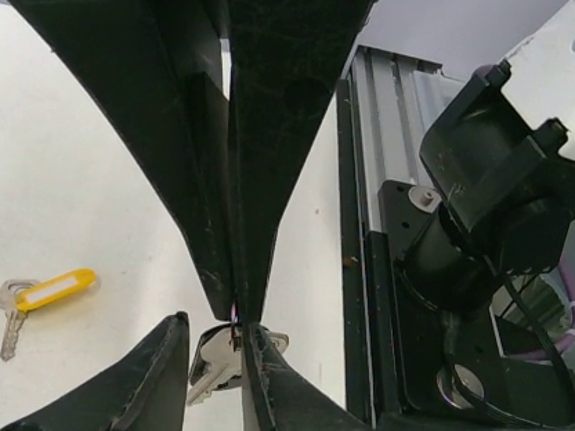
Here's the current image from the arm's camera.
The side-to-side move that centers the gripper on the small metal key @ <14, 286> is 127 mm to the left.
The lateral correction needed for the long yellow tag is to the left.
